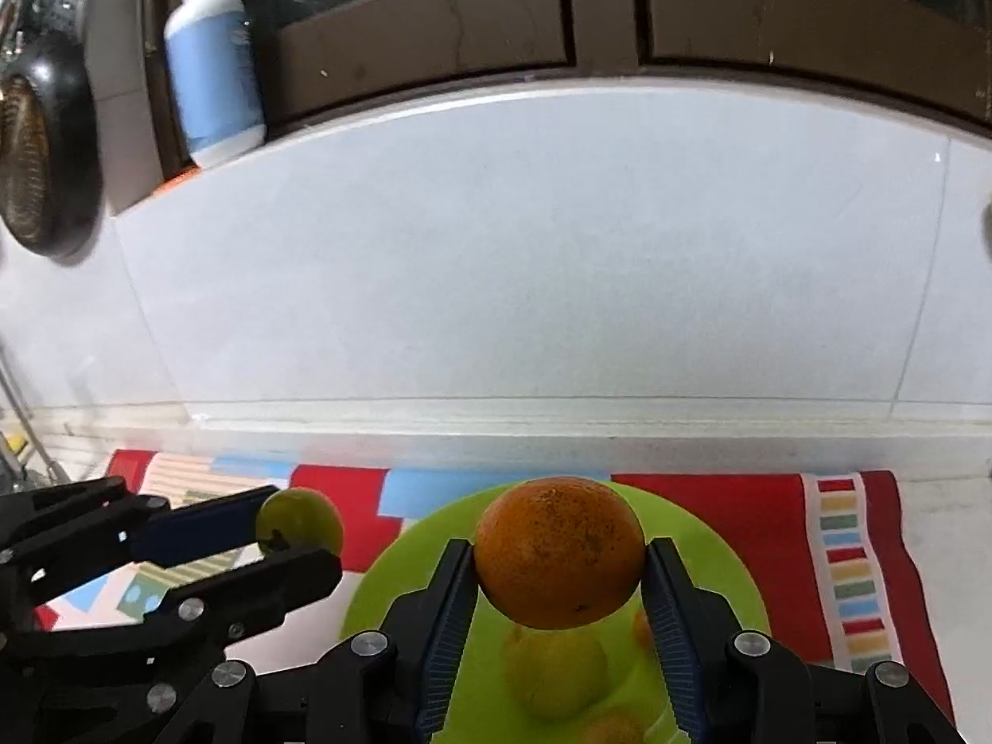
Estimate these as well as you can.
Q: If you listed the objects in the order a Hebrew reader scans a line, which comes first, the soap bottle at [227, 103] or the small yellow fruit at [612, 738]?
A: the small yellow fruit
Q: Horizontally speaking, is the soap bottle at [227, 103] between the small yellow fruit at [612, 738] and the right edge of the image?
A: no
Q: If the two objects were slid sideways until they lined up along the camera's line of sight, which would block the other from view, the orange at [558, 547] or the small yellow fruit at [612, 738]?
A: the orange
